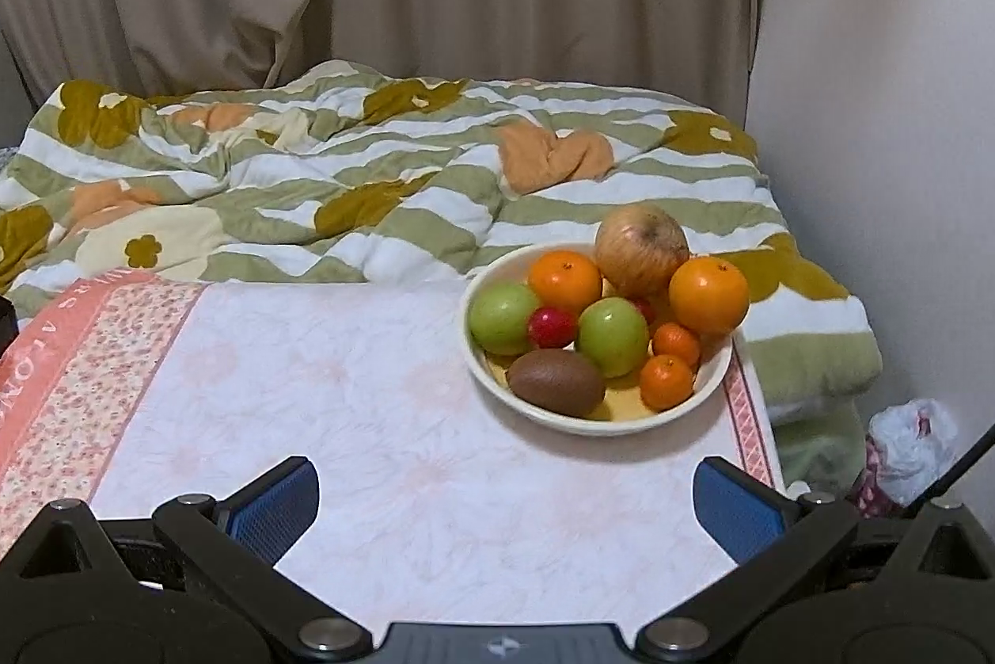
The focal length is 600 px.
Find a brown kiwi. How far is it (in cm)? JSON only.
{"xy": [556, 380], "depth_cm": 36.5}
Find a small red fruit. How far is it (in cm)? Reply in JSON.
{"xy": [552, 326], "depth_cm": 39.0}
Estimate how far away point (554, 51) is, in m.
1.431
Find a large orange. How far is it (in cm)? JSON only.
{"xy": [706, 291], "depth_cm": 39.0}
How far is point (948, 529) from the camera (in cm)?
7.0
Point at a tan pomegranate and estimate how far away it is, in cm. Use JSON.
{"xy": [640, 244], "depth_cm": 41.4}
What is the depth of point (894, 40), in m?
0.712
